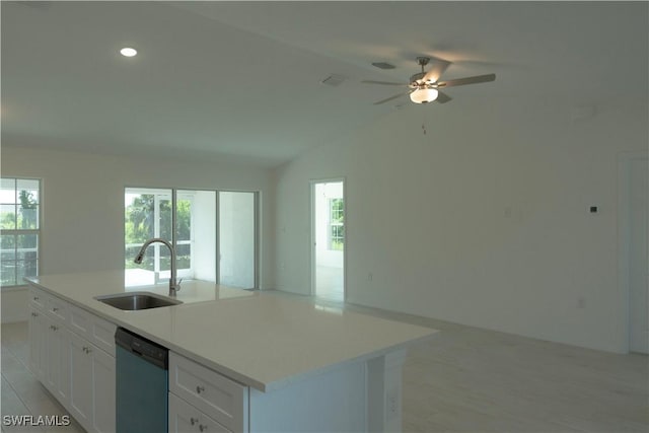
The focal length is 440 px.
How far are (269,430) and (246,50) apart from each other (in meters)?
3.48

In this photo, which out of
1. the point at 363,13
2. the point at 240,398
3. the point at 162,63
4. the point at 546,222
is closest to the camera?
the point at 240,398

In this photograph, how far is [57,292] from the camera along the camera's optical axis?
3004 mm

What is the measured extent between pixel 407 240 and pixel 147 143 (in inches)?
154

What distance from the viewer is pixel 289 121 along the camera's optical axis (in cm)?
618

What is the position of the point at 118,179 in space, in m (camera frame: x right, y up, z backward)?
(-3.04, 0.54, -6.54)

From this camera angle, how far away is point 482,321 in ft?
18.3

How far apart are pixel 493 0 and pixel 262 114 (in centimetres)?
357

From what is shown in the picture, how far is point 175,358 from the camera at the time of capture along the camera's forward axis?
5.90 ft

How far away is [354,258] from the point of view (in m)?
7.11

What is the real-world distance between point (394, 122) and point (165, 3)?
12.9 ft

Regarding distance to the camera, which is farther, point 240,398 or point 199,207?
point 199,207

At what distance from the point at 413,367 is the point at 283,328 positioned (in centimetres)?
240

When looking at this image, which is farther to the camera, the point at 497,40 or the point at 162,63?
the point at 162,63

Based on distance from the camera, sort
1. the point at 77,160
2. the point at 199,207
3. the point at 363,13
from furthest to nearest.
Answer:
the point at 199,207 > the point at 77,160 > the point at 363,13

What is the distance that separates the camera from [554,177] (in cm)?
498

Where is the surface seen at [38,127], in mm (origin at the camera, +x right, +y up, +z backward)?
(-3360, 1047, -5211)

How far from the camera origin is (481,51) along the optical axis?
3562 mm

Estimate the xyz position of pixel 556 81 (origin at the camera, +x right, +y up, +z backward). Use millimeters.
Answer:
(2200, 1281, -4219)

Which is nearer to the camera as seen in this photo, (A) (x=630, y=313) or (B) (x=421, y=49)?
(B) (x=421, y=49)

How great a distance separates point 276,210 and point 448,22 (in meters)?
5.75

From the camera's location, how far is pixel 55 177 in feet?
19.6

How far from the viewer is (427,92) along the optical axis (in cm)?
360
